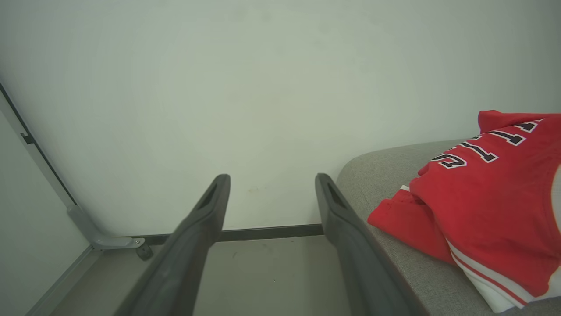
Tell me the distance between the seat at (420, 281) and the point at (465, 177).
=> 12.2 cm
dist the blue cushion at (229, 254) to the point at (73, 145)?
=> not found
